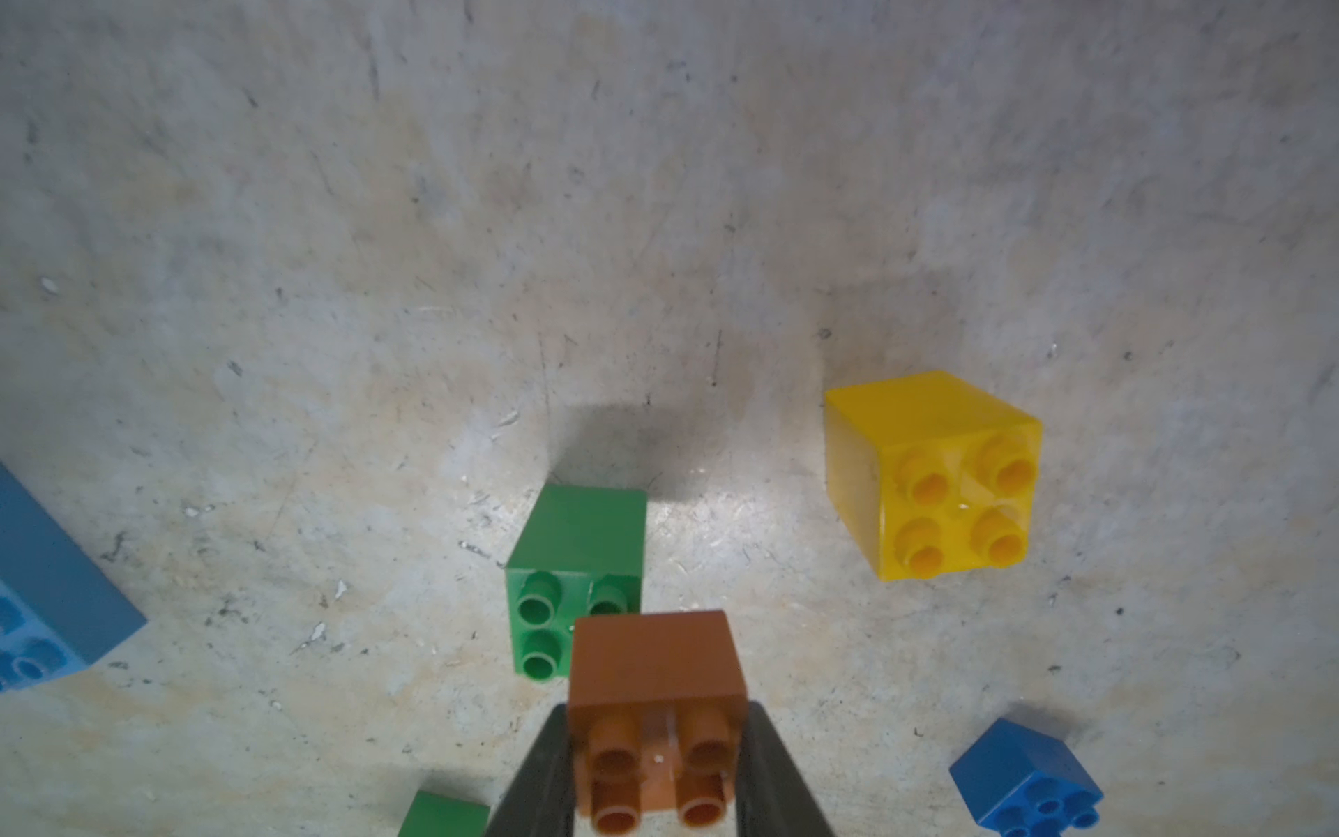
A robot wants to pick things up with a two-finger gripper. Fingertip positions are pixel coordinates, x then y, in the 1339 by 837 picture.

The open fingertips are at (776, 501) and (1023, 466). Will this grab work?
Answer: Yes

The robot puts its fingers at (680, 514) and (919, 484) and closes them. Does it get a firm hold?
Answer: No

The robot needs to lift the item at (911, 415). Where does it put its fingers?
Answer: [[752, 504], [1058, 386]]

